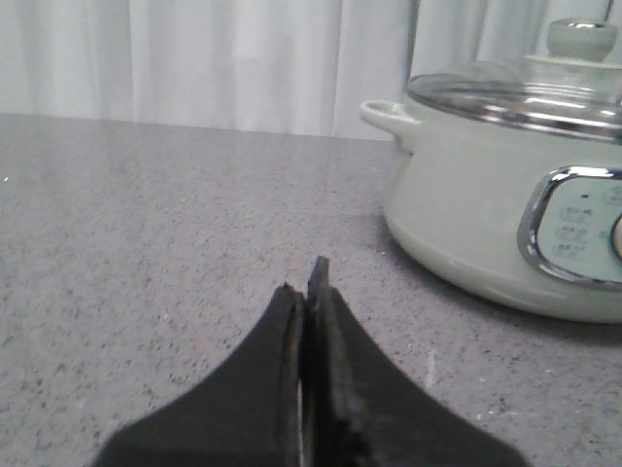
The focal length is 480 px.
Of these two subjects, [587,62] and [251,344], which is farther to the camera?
[587,62]

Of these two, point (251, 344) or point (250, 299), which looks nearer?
point (251, 344)

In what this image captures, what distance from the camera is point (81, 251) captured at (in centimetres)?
36.9

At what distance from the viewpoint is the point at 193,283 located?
0.338m

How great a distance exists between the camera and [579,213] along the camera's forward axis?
27.3 centimetres

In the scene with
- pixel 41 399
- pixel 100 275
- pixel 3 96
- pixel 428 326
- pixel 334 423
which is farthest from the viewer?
pixel 3 96

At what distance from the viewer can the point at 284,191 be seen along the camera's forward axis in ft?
1.726

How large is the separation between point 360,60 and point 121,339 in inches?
22.55

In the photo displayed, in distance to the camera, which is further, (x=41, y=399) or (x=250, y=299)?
(x=250, y=299)

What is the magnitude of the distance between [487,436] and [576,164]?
0.837 feet

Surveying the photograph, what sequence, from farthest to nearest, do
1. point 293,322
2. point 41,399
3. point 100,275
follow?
point 100,275 > point 41,399 > point 293,322

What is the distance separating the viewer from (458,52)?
0.732 meters

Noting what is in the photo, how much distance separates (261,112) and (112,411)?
593 millimetres

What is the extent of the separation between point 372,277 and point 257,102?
1.549ft

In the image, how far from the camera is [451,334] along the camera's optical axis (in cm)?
30.4

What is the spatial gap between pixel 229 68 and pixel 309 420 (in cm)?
70.4

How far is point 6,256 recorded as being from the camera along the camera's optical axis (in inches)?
13.95

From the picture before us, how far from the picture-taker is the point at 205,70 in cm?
73.1

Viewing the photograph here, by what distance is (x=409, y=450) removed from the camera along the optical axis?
52 mm

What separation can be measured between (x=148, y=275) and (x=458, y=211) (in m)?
0.221

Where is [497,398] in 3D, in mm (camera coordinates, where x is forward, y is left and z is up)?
(254, -98, -99)

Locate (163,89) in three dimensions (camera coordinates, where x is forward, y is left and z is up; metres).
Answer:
(0.740, 0.229, 0.188)

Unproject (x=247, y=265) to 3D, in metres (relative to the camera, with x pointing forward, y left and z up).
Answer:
(0.367, 0.050, -0.041)
